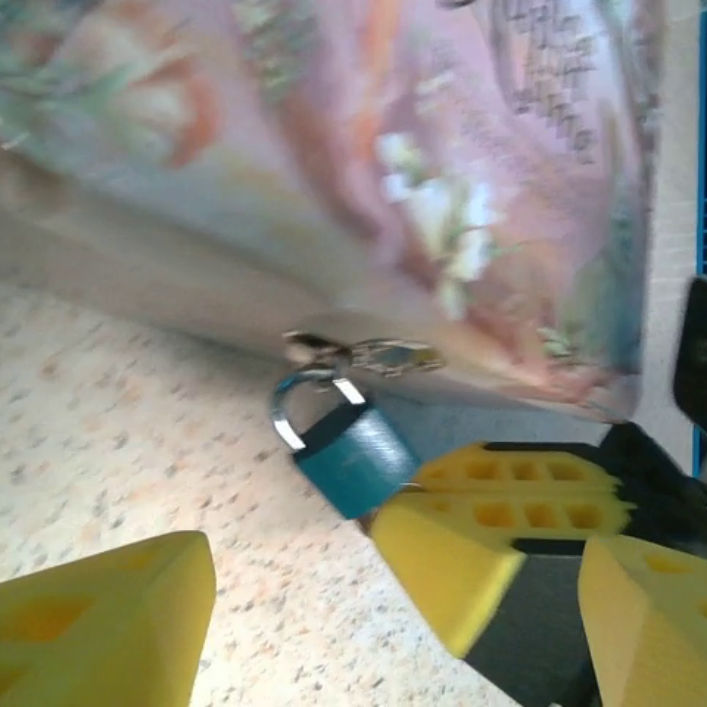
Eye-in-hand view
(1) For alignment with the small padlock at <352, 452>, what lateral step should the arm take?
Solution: Left 1.0 centimetres.
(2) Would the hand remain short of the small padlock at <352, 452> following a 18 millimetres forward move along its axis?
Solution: Yes.
